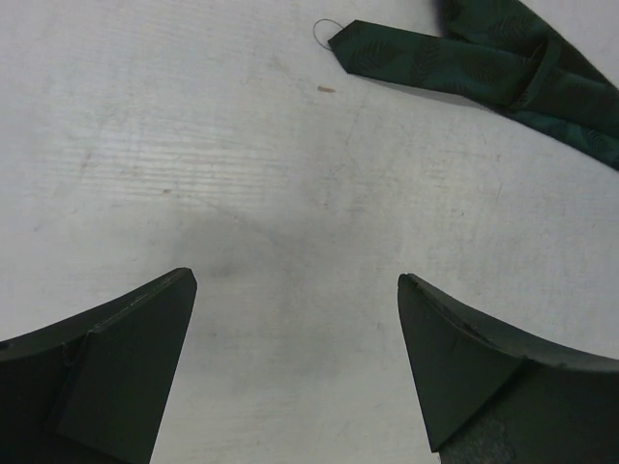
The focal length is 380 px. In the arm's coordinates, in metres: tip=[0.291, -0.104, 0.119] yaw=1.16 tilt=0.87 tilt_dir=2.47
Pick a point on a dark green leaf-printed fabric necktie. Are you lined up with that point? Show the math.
Dark green leaf-printed fabric necktie: pixel (501, 58)
Going straight down, the gripper lands at: (255, 253)
Offset right in the picture ≈ 0.174 m
Offset up in the picture ≈ 0.140 m
Picture right, in the arm's axes = (cos(yaw), sin(yaw)) = (cos(1.16), sin(1.16)) = (0.399, 0.917)
Picture up, in the arm's axes = (-sin(yaw), cos(yaw)) = (-0.917, 0.399)
Move = offset right · picture right + offset up · picture up = 0.174 · (0.399, 0.917) + 0.140 · (-0.917, 0.399) = (-0.059, 0.215) m
New position = tip + move = (0.291, -0.104) + (-0.059, 0.215) = (0.232, 0.111) m
Length of the move = √((-0.059)² + 0.215²) = 0.223 m
Lined up (within 0.02 m)? 0.223 ≥ 0.02, so no
